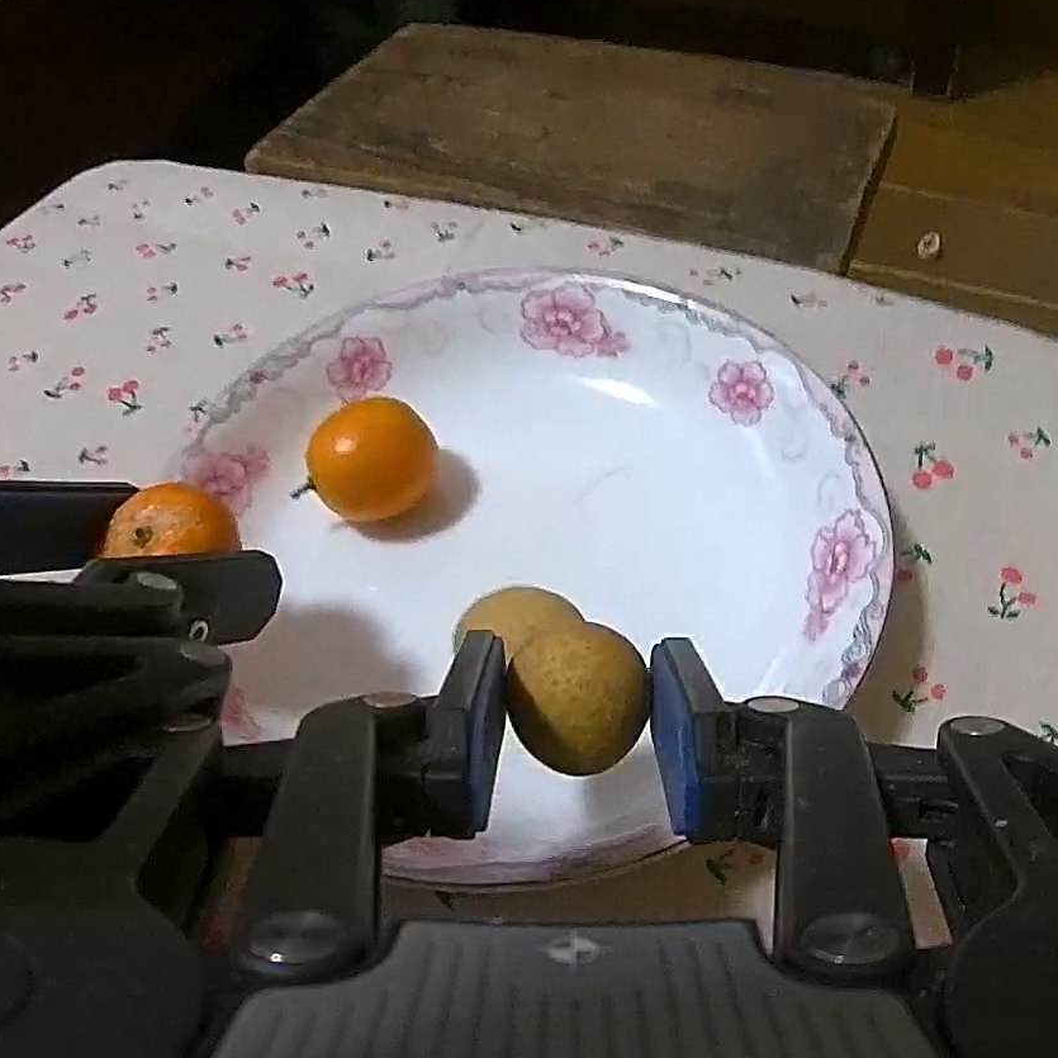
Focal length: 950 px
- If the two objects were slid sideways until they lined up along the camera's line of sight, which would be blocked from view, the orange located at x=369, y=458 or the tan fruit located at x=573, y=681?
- the orange
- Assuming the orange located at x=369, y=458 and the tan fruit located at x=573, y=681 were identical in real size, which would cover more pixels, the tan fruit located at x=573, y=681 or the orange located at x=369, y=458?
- the tan fruit
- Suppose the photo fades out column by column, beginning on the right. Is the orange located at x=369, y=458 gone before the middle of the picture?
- no
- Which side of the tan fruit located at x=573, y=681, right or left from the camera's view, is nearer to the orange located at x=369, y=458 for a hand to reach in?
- left
